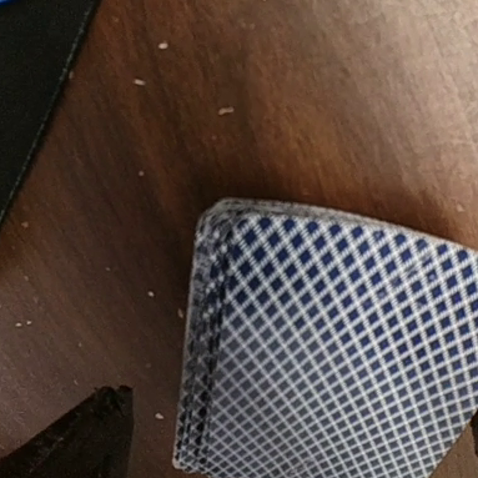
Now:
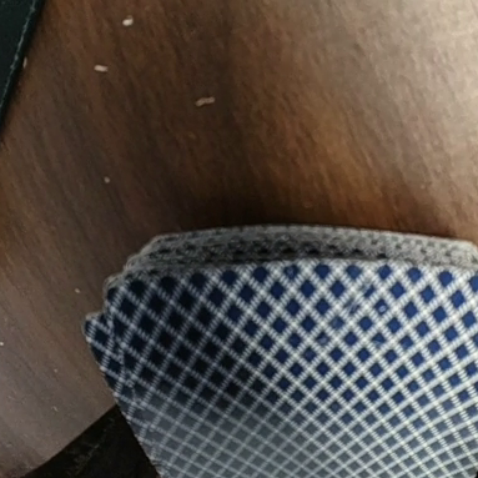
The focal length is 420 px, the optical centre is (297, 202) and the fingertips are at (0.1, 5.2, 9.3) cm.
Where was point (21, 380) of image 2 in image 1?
[45, 357]
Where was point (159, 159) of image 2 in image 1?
[186, 155]
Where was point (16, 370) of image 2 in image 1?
[41, 347]
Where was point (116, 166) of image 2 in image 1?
[150, 161]
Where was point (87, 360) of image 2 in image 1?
[112, 331]
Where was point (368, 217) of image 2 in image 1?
[353, 202]
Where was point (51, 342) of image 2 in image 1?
[79, 318]
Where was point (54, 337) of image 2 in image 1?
[82, 313]
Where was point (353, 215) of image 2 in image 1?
[341, 200]
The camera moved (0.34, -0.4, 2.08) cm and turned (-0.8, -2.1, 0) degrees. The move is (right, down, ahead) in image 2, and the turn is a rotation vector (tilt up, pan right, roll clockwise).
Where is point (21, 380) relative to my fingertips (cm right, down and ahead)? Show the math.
Match in image 1: (45, 357)
Lens distortion: too large to triangulate
Depth by eye: about 10.5 cm
Right of the camera: about -8.7 cm
Down from the camera: about 5.6 cm
From the fingertips = (right, down, depth) - fingertips = (-8.7, 5.6, 10.5) - (0.1, 5.2, 9.3) = (-8.8, 0.4, 1.2) cm
Between the fingers? no
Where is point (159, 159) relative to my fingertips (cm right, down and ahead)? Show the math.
Match in image 1: (186, 155)
Lens distortion: small
Without the rotation = (186, 155) rotated by (0.8, 2.1, 0) degrees = (202, 149)
Parallax in x = 202 - 159 = 43 px
Pixels from centre = 202 - 297 = -95 px
Depth = (focal length * move right - pixels from centre * move ahead) / parallax = (420 * 0.34 - (-95) * 2.08) / 43 = (142.8 - (-197.6)) / 43 = 340.4 / 43 = 7.9 cm
Right of the camera = (x - centre x) * depth / focal length = (159 - 297) * 7.9 / 420 = -2.6 cm
Down from the camera = (y - centre y) * depth / focal length = (159 - 202) * 7.9 / 420 = -0.8 cm
From the fingertips = (right, down, depth) - fingertips = (-2.6, -0.8, 7.9) - (0.1, 5.2, 9.3) = (-2.7, -6.0, -1.4) cm
Between the fingers? no
